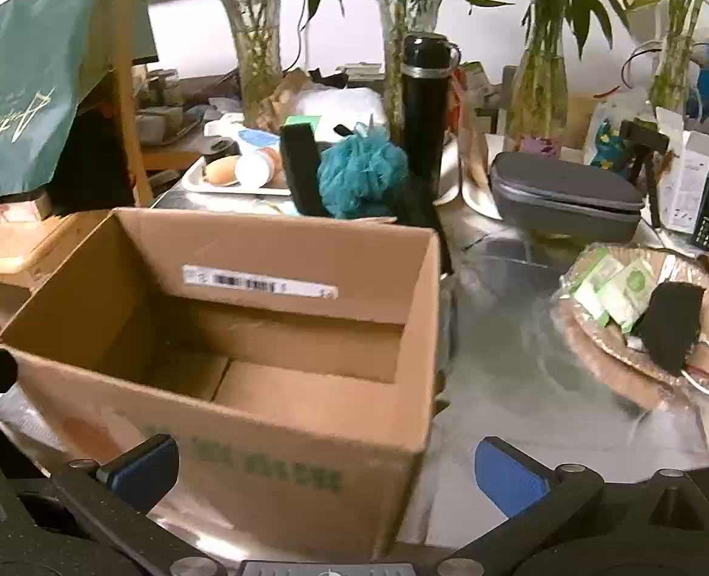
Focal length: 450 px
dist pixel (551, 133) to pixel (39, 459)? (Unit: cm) Around 82 cm
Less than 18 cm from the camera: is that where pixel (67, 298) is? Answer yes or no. No
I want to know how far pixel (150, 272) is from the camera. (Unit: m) Around 0.36 m
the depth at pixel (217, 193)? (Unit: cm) Around 67 cm
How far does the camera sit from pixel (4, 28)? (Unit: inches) Around 28 in
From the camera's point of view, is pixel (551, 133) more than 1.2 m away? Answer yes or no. No
